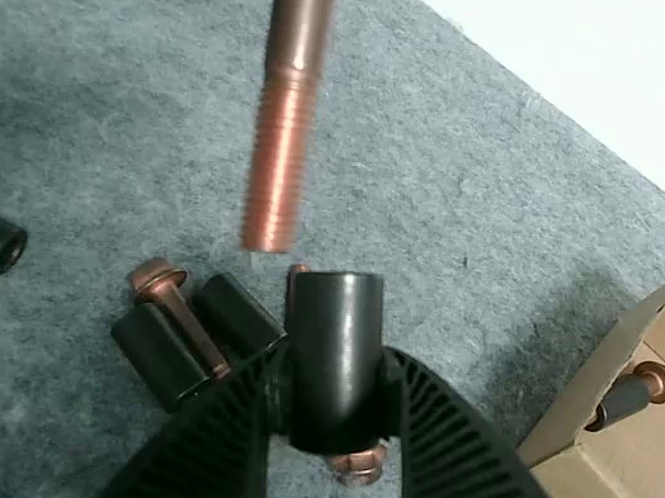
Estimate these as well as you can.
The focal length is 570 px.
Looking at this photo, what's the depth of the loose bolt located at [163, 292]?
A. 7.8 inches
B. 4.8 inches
A.
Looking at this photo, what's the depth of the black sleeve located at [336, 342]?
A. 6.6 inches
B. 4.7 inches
B.
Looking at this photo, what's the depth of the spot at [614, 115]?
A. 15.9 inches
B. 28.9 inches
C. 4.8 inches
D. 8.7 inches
A.
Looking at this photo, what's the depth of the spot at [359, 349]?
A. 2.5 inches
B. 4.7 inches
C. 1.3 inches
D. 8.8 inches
B.
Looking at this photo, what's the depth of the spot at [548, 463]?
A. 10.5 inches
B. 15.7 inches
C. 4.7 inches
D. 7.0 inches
D.
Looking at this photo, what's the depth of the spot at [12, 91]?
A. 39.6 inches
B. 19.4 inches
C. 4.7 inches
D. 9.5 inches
D.
